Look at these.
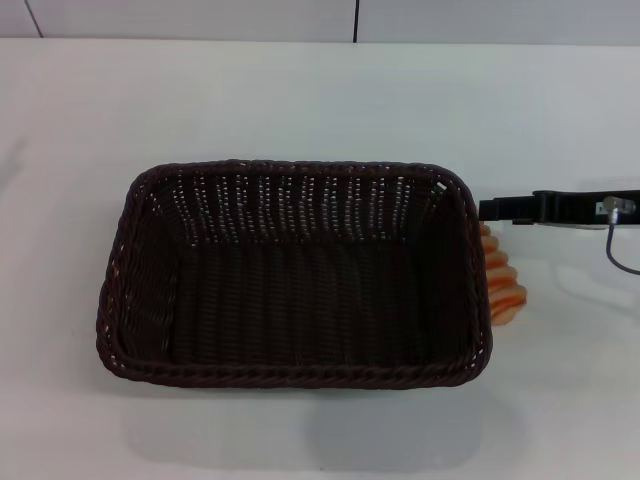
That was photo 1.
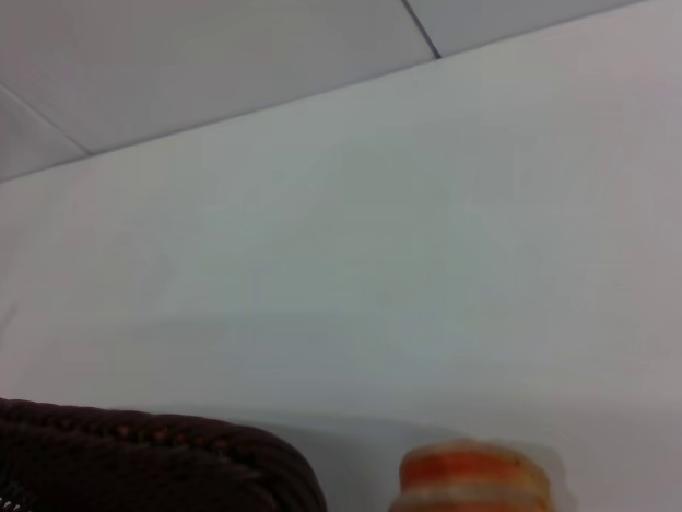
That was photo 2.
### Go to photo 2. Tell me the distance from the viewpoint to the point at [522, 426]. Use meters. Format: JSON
{"answer_m": 0.269}

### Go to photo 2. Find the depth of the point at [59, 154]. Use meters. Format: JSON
{"answer_m": 0.684}

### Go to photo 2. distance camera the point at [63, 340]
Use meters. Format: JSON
{"answer_m": 0.504}

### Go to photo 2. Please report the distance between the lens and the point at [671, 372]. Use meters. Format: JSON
{"answer_m": 0.251}

